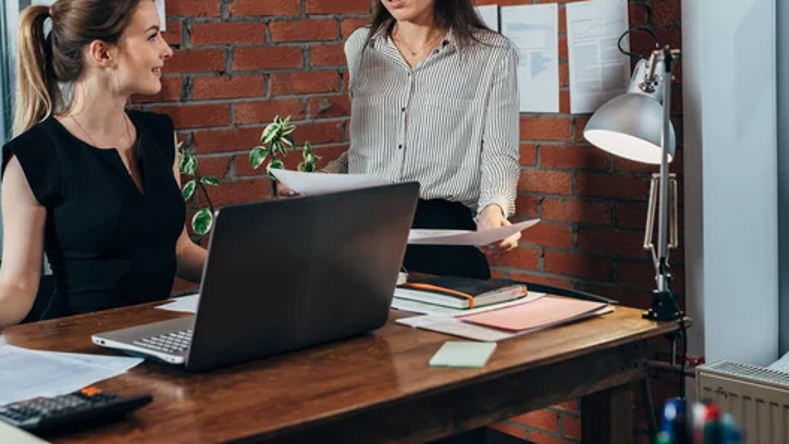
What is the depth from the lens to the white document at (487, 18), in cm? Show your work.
Opposite edges: (495, 4), (495, 31)
Real size across the line of sight ≈ 8.5 cm
Size in the image = 31 - 4 = 27 px
Focal length ≈ 1080 px
Distance = focal length * real size / size in the image = 1080 * 8.5 / 27 = 340.0 cm
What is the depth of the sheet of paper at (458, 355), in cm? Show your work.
Opposite edges: (429, 364), (497, 344)
Real size across the line of sight ≈ 11.0 cm
Size in the image = sqrt((497 - 429)^2 + (364 - 344)^2) = 71 px
Distance = focal length * real size / size in the image = 1080 * 11.0 / 71 = 167.3 cm
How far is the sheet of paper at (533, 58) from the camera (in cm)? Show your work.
Opposite edges: (529, 4), (531, 113)
Real size across the line of sight ≈ 32.9 cm
Size in the image = sqrt((531 - 529)^2 + (113 - 4)^2) = 109 px
Distance = focal length * real size / size in the image = 1080 * 32.9 / 109 = 326.0 cm
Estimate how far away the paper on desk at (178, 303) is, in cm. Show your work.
Opposite edges: (157, 307), (197, 306)
Real size across the line of sight ≈ 8.0 cm
Size in the image = sqrt((197 - 157)^2 + (307 - 306)^2) = 40 px
Distance = focal length * real size / size in the image = 1080 * 8.0 / 40 = 216.0 cm
